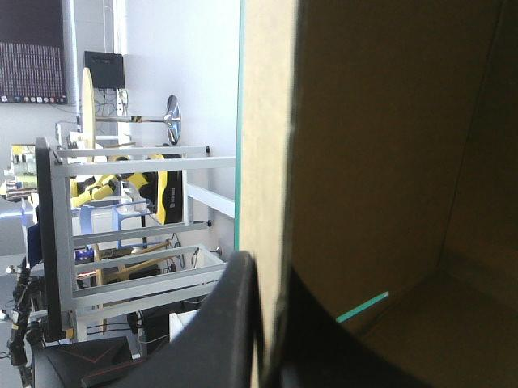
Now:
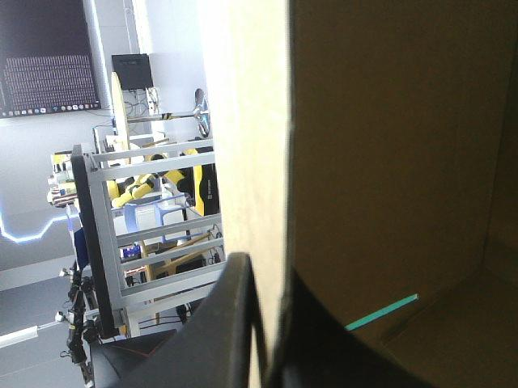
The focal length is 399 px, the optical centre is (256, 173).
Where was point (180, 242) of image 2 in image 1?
[135, 249]
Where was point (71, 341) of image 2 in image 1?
[13, 342]
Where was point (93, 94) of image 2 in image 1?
[60, 89]
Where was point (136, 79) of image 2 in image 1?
[108, 78]
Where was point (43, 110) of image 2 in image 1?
[4, 98]
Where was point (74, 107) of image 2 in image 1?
[39, 99]
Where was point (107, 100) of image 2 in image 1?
[74, 96]
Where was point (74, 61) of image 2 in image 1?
[44, 51]
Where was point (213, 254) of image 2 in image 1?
[169, 264]
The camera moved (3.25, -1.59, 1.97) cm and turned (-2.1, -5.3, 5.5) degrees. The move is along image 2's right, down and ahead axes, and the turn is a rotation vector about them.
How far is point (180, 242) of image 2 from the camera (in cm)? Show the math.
In image 1: (135, 249)
Lens distortion: small
With the camera's turn undone = (135, 249) rotated by (2.1, 5.3, -5.5) degrees = (182, 242)
Shift in x = 182 - 180 = 2 px, too small to triangulate
Depth ~ 384.0 cm
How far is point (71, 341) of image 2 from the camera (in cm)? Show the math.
In image 1: (13, 342)
Lens distortion: small
With the camera's turn undone = (13, 342) rotated by (2.1, 5.3, -5.5) degrees = (79, 337)
Shift in x = 79 - 71 = 8 px, too small to triangulate
Depth ~ 223.2 cm
